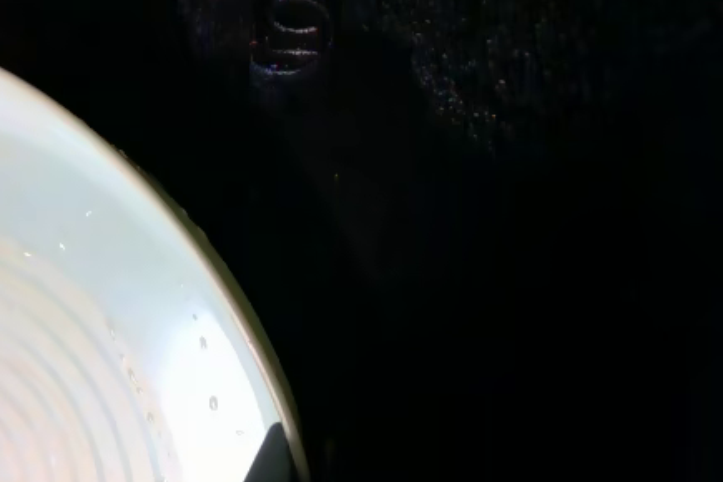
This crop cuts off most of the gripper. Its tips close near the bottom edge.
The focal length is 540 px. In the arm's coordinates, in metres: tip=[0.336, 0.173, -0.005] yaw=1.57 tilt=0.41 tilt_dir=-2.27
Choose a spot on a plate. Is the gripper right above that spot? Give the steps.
Plate: pixel (30, 399)
Spot straight below the gripper: (305, 450)
Error right in the image ≈ -0.061 m
Error up in the image ≈ 0.002 m
Image right, in the arm's axes = (cos(yaw), sin(yaw)) = (cos(1.57), sin(1.57)) = (0.001, 1.000)
Image up, in the arm's axes = (-sin(yaw), cos(yaw)) = (-1.000, 0.001)
Move = error right · image right + error up · image up = -0.061 · (0.001, 1.000) + 0.002 · (-1.000, 0.001) = (-0.002, -0.061) m
Goal = tip + move = (0.336, 0.173) + (-0.002, -0.061) = (0.334, 0.112) m
Distance to move = √((-0.002)² + (-0.061)²) = 0.061 m
Lined up (within 0.02 m)? 0.061 ≥ 0.02, so no
